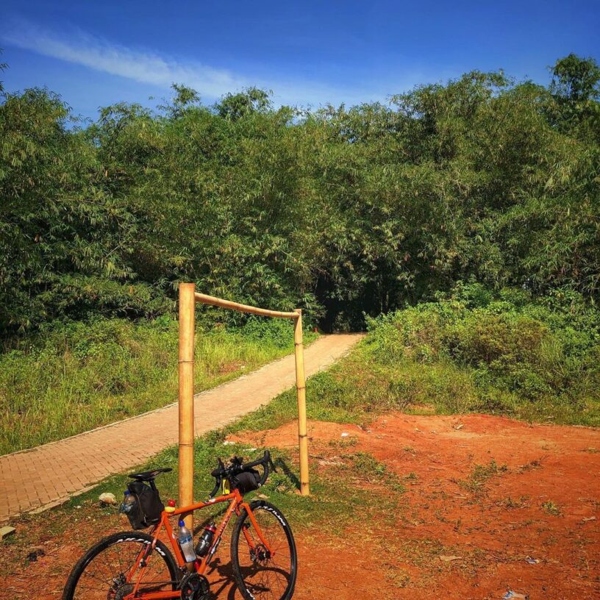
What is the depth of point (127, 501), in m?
2.928
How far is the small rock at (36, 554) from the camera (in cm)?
439.8
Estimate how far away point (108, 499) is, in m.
5.445
